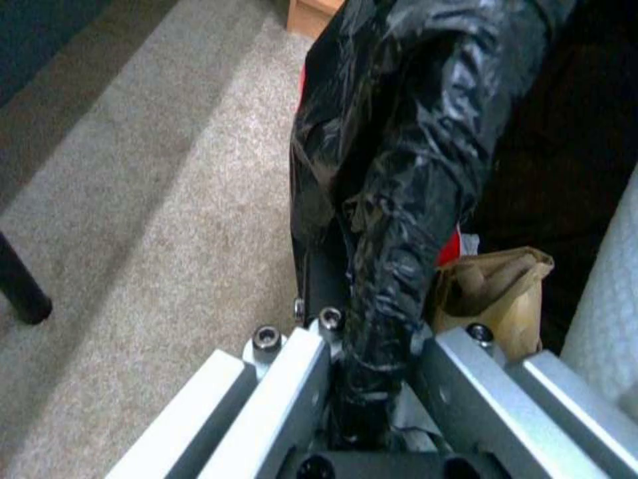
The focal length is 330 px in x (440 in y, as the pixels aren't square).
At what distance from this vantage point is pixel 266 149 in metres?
0.543

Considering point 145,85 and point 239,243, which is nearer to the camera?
point 239,243

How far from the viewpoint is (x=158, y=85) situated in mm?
548

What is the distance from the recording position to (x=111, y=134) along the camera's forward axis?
0.481 m

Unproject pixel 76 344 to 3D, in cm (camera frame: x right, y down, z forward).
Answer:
(-26.2, 8.6, 34.6)

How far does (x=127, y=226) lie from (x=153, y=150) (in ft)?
0.358

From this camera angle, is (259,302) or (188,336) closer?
(188,336)

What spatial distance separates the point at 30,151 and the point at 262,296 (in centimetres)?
35.1

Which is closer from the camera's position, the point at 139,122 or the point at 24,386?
the point at 24,386

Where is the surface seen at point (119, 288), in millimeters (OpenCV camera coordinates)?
(-237, 45, 385)

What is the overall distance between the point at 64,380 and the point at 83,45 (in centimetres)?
44.2

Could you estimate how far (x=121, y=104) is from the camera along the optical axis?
512 millimetres

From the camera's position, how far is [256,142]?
0.546m

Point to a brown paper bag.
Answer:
(495, 292)

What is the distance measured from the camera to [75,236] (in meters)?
0.400

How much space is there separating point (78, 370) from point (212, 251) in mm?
174

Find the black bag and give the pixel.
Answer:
(413, 132)

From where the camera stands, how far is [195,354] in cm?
37.3

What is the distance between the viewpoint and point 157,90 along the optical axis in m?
0.542
